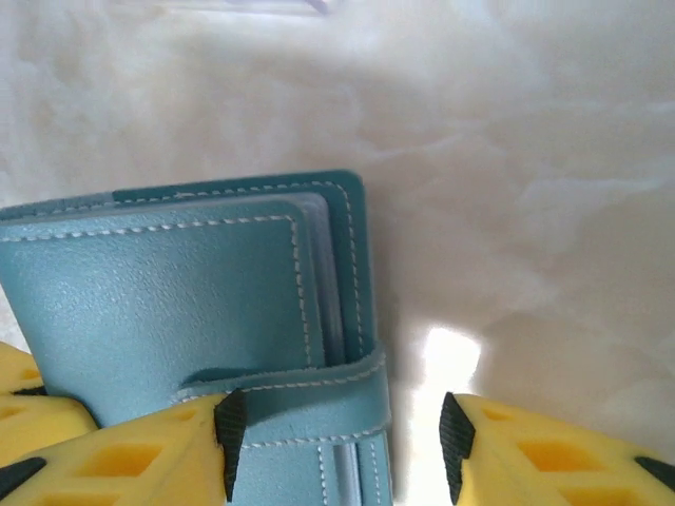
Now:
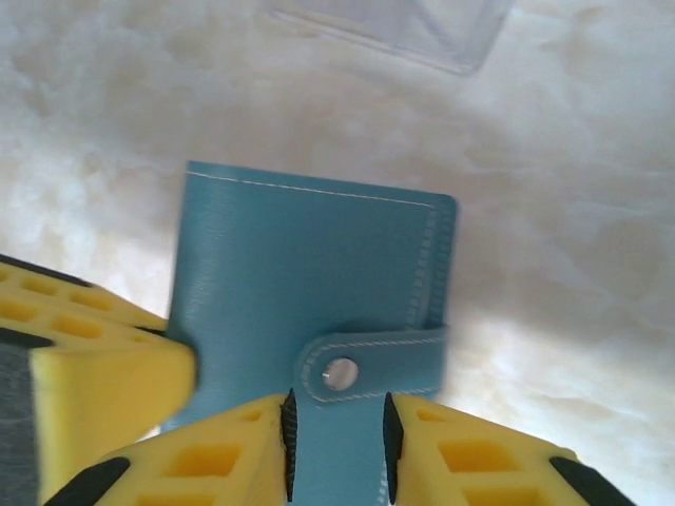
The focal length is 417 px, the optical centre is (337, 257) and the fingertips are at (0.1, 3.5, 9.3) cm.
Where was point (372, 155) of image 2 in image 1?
[256, 159]
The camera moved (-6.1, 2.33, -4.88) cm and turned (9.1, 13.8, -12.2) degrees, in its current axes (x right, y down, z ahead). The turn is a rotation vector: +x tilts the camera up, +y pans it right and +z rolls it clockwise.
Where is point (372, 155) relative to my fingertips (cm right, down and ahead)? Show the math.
In image 1: (256, 159)
Lens distortion: small
Corrected for the turn = (256, 159) rotated by (-9.1, -13.8, 12.2) degrees = (166, 196)
Disparity in x = 166 - 372 = -206 px
Pixels from centre = 166 - 337 = -171 px
Depth = (focal length × move right - pixels from centre × move ahead) / disparity = (417 × (-6.1) - (-171) × (-4.88)) / (-206) = (-2543.7 - 834.48) / (-206) = -3378.18 / (-206) = 16.4 cm
Right of the camera = (x - centre x) × depth / focal length = (372 - 337) × 16.4 / 417 = 1.4 cm
Down from the camera = (y - centre y) × depth / focal length = (155 - 257) × 16.4 / 417 = -4.0 cm
Offset = (right, down, depth) - fingertips = (1.4, -4.0, 16.4) - (0.1, 3.5, 9.3) = (1.3, -7.5, 7.1) cm
If I closed now, would that point be between the fingertips? no
